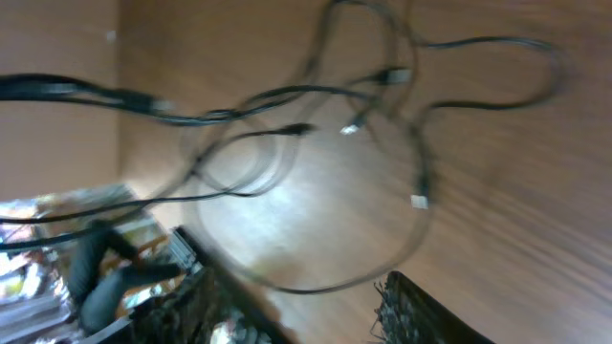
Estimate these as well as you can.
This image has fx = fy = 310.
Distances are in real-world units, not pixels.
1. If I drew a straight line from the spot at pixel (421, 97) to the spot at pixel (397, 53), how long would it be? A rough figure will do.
5 centimeters
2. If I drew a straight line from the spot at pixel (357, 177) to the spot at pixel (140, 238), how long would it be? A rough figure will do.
252 centimeters
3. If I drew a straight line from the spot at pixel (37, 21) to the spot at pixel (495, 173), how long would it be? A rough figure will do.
86 centimeters
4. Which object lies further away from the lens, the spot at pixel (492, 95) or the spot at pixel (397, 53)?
the spot at pixel (397, 53)
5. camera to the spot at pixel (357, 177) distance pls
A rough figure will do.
35 centimeters
